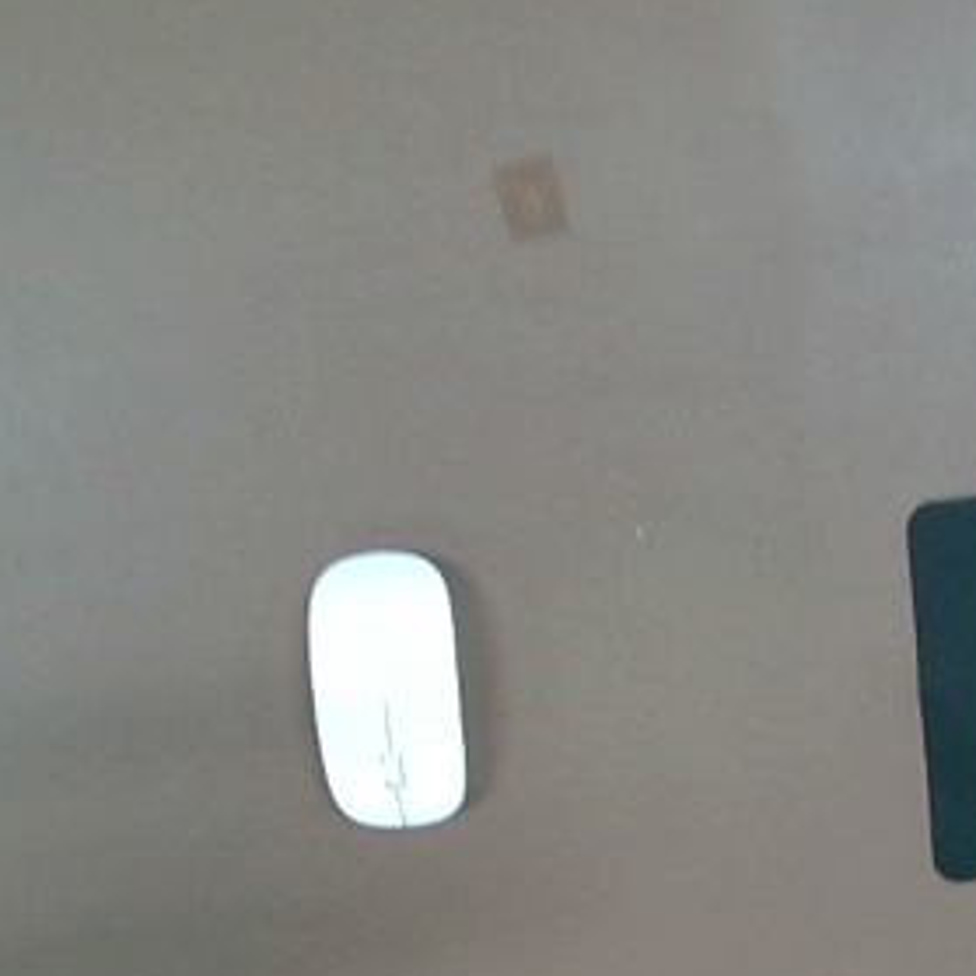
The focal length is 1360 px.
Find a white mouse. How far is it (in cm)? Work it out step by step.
Location: (383, 634)
Endpoints: (373, 550), (397, 826)
Size in the image = sqrt((397 - 373)^2 + (826 - 550)^2) = 277 px
Actual size: about 11.4 cm
Distance from the camera = focal length * actual size / size in the image = 1360 * 11.4 / 277 = 56.0 cm
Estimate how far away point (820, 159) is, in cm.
52.2
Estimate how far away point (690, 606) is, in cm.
55.3
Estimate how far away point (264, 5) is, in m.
0.507
